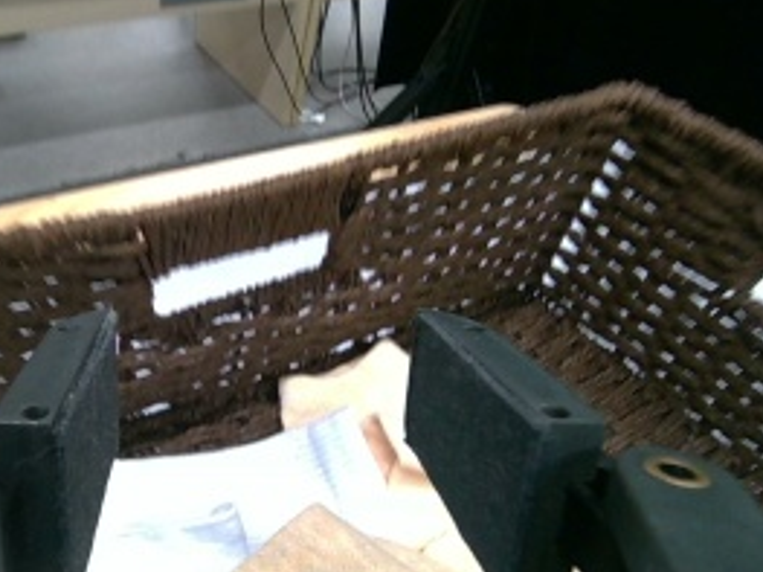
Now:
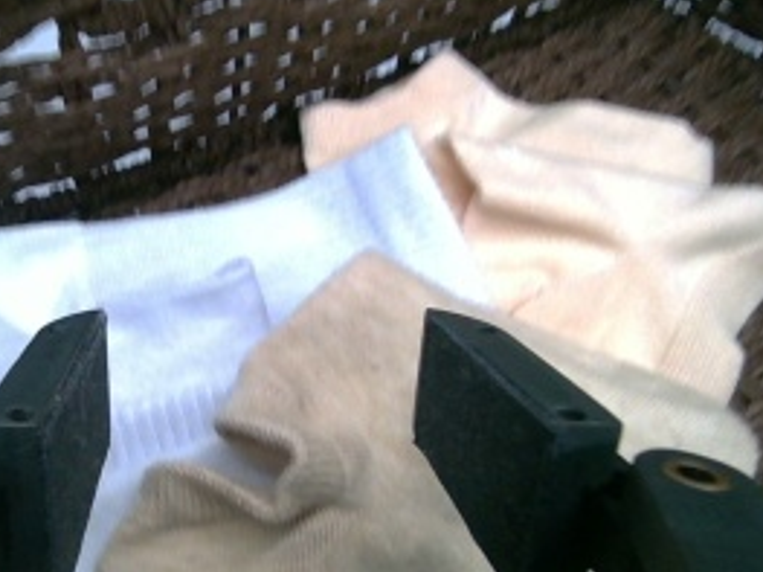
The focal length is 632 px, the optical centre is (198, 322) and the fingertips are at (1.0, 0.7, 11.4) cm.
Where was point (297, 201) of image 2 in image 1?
[274, 451]
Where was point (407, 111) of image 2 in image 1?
[356, 384]
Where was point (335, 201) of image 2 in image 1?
[300, 454]
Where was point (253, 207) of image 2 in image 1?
[242, 454]
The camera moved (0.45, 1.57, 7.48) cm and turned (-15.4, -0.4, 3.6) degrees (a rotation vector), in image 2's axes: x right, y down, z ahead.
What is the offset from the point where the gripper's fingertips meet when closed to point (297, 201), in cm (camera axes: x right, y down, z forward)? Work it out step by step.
Same point in image 1: (274, 451)
Lens distortion: small
Without the rotation = (274, 451) rotated by (15.4, 0.4, -3.6) degrees = (280, 274)
Disparity in y = 274 - 201 = 73 px
Pixels from centre = 274 - 322 = -48 px
Depth = (focal length * move down - pixels from centre * move ahead) / disparity = (632 * 1.57 - (-48) * 7.48) / 73 = (992.24 - (-359.04)) / 73 = 1351.28 / 73 = 18.5 cm
Right of the camera = (x - centre x) * depth / focal length = (297 - 198) * 18.5 / 632 = 2.9 cm
Down from the camera = (y - centre y) * depth / focal length = (201 - 322) * 18.5 / 632 = -3.5 cm
Offset = (right, down, depth) - fingertips = (2.9, -3.5, 18.5) - (1.0, 0.7, 11.4) = (1.9, -4.2, 7.1) cm
Between the fingers? no
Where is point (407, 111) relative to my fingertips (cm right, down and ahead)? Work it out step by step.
Same point in image 1: (356, 384)
Lens distortion: small
Without the rotation = (356, 384) rotated by (15.4, 0.4, -3.6) degrees = (361, 203)
Disparity in y = 203 - 111 = 92 px
Pixels from centre = 203 - 322 = -119 px
Depth = (focal length * move down - pixels from centre * move ahead) / disparity = (632 * 1.57 - (-119) * 7.48) / 92 = (992.24 - (-890.12)) / 92 = 1882.36 / 92 = 20.5 cm
Right of the camera = (x - centre x) * depth / focal length = (407 - 198) * 20.5 / 632 = 6.8 cm
Down from the camera = (y - centre y) * depth / focal length = (111 - 322) * 20.5 / 632 = -6.8 cm
Offset = (right, down, depth) - fingertips = (6.8, -6.8, 20.5) - (1.0, 0.7, 11.4) = (5.8, -7.5, 9.1) cm
Between the fingers? no
